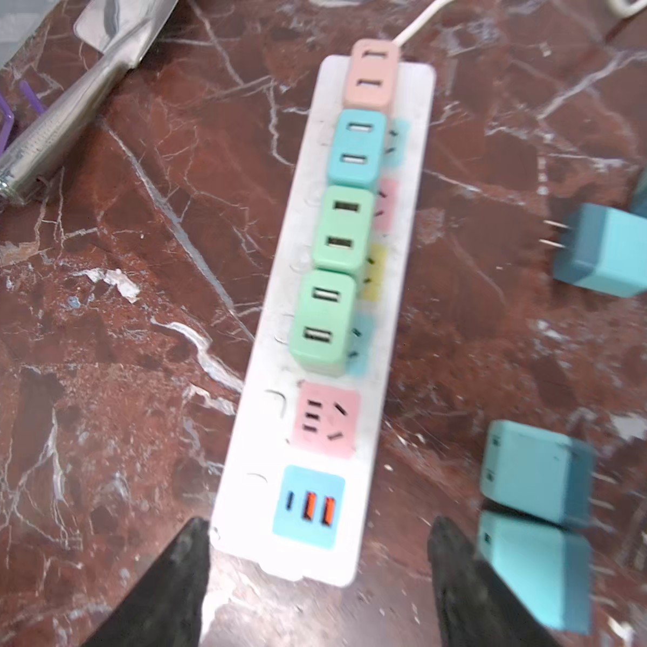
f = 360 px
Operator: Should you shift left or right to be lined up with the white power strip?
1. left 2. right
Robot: 1.
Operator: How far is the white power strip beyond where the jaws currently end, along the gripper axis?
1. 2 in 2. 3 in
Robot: 2.
